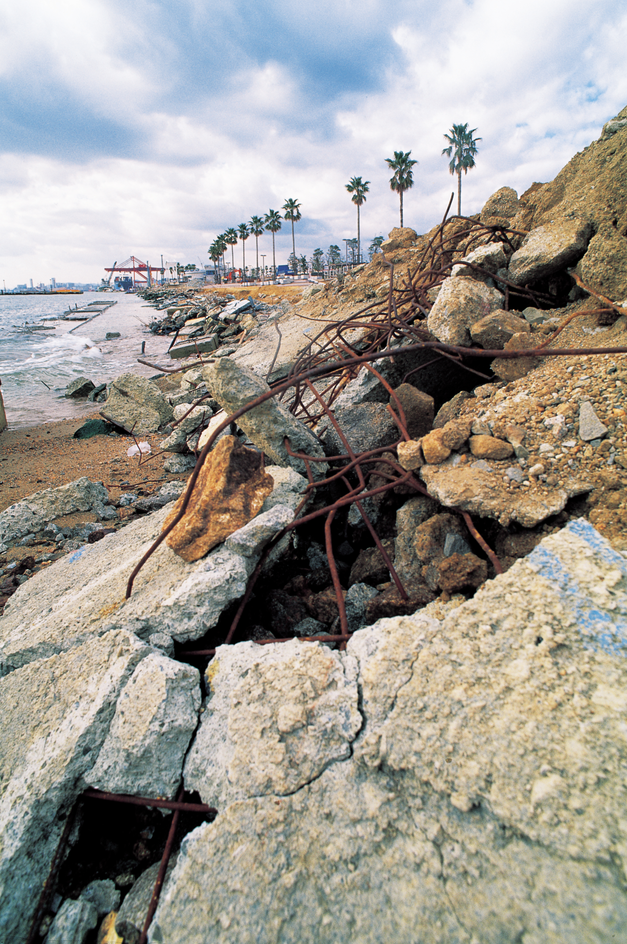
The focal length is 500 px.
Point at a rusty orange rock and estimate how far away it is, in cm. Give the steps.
Position in the image: (220, 499)
Edges: (178, 555), (255, 451)
Span in the image = sqrt((255 - 178)**2 + (555 - 451)**2) = 129 px
True span ~ 34.7 cm
Depth = focal length * true span / span in the image = 500 * 34.7 / 129 = 134.5 cm
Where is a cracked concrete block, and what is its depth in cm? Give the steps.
Position in the image: (271, 719)
Edges: (188, 787), (352, 657)
Span in the image = sqrt((352 - 188)**2 + (787 - 657)**2) = 209 px
True span ~ 37.3 cm
Depth = focal length * true span / span in the image = 500 * 37.3 / 209 = 89.2 cm
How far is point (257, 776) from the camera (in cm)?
83.1
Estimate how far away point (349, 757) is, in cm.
82.8
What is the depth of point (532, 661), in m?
0.800
